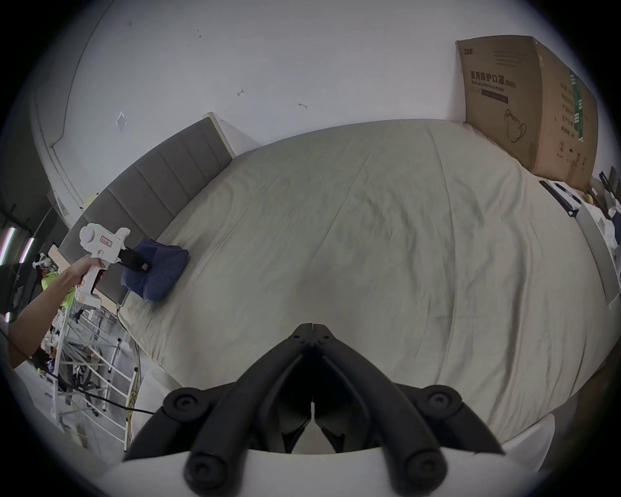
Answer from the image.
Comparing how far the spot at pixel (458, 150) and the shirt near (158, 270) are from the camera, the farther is the spot at pixel (458, 150).
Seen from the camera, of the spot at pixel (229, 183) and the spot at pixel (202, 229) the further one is the spot at pixel (229, 183).
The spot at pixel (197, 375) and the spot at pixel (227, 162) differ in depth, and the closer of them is the spot at pixel (197, 375).
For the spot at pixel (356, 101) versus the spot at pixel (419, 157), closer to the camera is the spot at pixel (419, 157).
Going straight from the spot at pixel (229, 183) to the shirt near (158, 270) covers 49.5 cm.
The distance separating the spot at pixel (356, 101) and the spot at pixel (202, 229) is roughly 96.1 cm.
